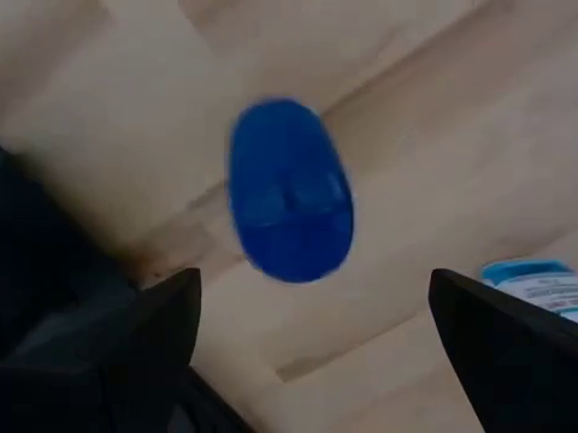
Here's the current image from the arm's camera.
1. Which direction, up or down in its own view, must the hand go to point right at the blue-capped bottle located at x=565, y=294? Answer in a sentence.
Shift down, then it points at the blue-capped bottle located at x=565, y=294.
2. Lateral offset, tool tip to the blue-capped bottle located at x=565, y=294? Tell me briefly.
Close to 125 mm right.
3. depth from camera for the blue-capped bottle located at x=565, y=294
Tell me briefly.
186 mm, roughly.
